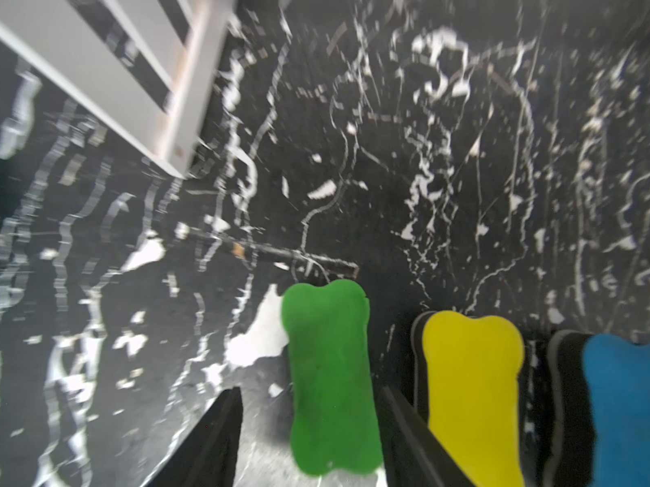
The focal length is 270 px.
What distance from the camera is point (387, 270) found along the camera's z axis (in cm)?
13.9

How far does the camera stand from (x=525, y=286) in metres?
0.137

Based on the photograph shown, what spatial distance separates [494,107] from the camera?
15.3 centimetres

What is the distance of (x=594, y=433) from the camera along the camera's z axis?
10.8 cm

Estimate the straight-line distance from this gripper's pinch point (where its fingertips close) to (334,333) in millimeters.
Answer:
27

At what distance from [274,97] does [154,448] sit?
18.0cm

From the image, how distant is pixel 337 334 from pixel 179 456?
0.221 feet

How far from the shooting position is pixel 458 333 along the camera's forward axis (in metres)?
0.116

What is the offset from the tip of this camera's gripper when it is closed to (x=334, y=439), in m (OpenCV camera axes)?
(0.008, 0.021, 0.013)

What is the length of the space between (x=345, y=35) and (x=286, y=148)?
0.241 feet

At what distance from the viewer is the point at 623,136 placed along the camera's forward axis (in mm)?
149

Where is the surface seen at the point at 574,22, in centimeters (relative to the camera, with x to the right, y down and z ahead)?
(13.8, -11.5, 16.1)

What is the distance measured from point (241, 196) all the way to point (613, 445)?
7.24 inches

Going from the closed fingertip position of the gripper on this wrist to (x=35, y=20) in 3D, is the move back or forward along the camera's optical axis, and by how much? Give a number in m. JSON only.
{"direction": "back", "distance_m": 0.021}

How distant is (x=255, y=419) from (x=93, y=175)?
0.152m

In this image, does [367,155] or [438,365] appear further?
[367,155]

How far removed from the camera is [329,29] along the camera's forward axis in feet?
0.533

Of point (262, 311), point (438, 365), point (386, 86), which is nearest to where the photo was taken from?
point (438, 365)

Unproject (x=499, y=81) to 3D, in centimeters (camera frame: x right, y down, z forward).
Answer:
(9.5, -8.2, 15.5)

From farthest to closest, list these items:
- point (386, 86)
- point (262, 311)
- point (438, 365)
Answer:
point (386, 86) > point (262, 311) > point (438, 365)

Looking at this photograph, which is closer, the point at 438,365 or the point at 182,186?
the point at 438,365

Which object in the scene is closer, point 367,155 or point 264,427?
point 264,427

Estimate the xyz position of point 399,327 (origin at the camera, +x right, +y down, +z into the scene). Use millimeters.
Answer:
(36, 38, 134)

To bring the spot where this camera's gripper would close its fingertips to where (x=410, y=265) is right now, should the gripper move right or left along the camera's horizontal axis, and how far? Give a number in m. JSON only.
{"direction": "right", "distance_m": 0.047}

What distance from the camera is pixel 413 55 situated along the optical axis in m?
0.159

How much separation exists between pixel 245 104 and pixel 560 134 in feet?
0.558

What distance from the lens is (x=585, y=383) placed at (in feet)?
0.370
